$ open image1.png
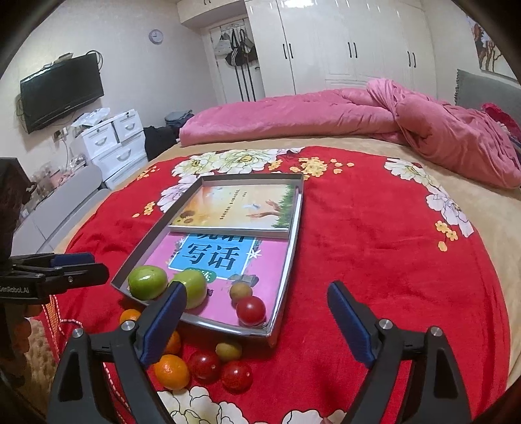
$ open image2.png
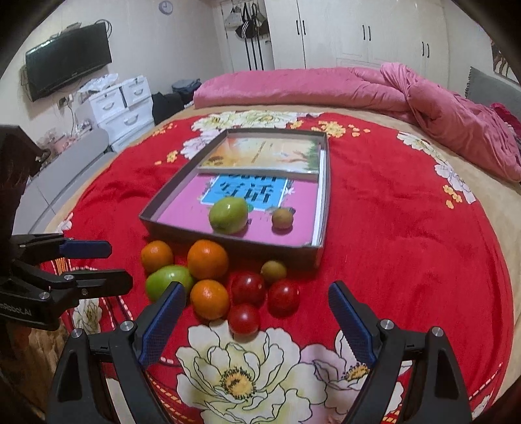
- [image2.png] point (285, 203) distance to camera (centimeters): 26.1
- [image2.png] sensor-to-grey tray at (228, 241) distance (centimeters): 19.4
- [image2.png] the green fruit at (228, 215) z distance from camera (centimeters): 20.9
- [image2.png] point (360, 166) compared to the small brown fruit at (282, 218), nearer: small brown fruit at (282, 218)
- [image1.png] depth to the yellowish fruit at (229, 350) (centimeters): 15.6
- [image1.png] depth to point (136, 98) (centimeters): 150.9
